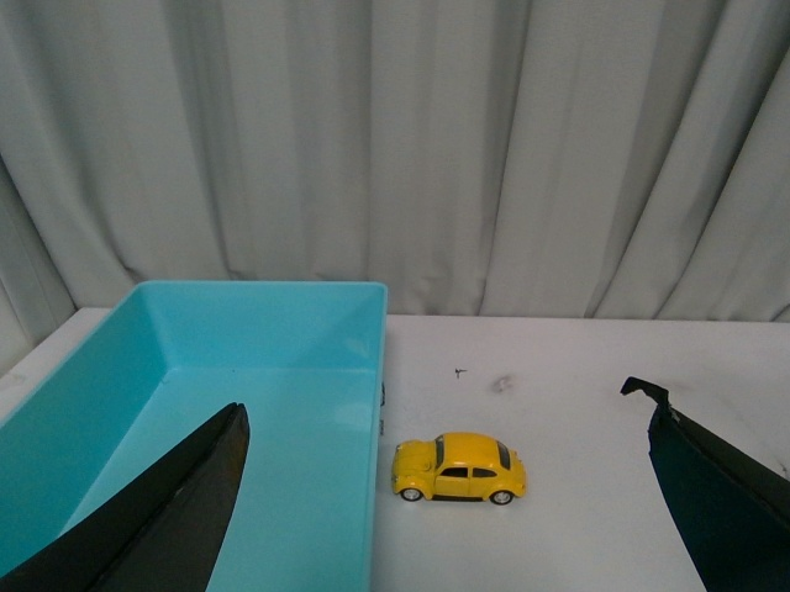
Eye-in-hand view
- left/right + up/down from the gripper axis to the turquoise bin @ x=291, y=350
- left: 113 mm, down: 225 mm
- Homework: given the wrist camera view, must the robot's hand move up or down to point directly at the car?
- down
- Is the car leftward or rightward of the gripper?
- right
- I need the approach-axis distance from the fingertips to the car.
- 177 mm
